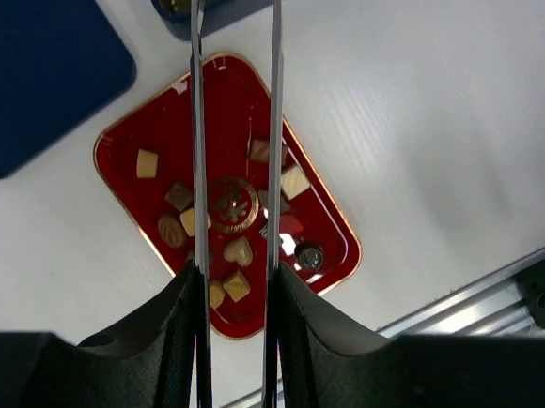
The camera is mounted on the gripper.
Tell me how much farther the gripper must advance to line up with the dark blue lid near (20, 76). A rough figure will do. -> That'd be 24 cm.
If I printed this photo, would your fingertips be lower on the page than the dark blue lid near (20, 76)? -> Yes.
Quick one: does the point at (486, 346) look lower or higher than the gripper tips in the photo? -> In the photo, the point at (486, 346) appears lower than the gripper tips.
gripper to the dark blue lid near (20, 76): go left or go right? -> The dark blue lid near (20, 76)? left.
